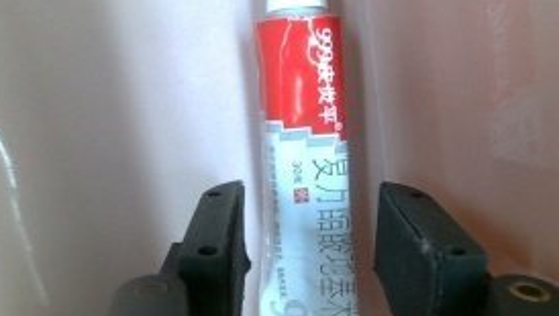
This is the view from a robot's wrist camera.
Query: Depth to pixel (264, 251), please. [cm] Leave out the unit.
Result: 10.0
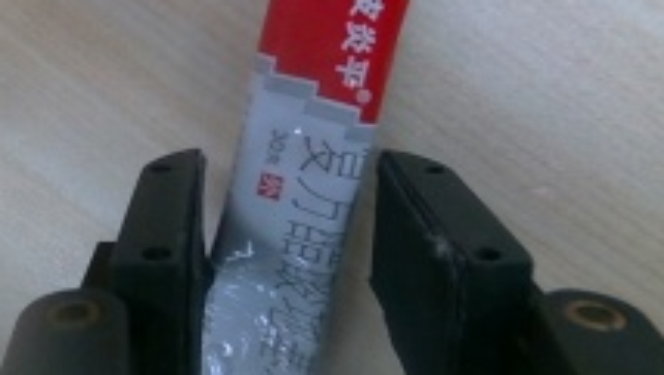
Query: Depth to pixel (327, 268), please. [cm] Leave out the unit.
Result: 8.9
